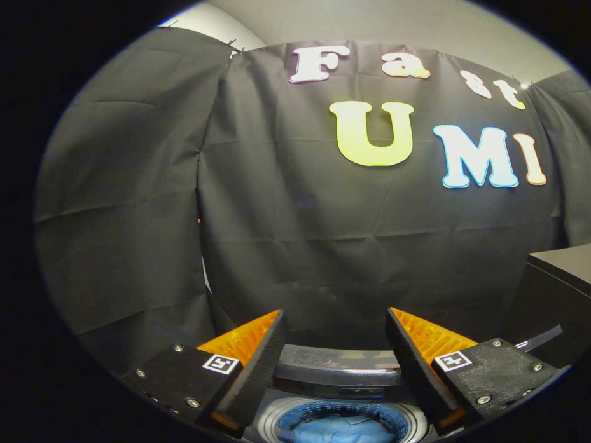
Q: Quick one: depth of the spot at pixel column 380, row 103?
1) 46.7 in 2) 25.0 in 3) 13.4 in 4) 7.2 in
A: 2)
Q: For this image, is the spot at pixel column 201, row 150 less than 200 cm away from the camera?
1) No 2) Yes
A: 2)
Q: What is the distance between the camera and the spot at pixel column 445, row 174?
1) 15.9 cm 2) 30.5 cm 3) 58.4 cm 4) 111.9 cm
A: 3)
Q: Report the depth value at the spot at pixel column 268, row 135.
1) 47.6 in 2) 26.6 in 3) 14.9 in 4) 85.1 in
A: 2)
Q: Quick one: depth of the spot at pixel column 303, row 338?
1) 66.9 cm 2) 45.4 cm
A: 1)
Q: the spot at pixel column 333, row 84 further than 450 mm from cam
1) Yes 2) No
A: 1)
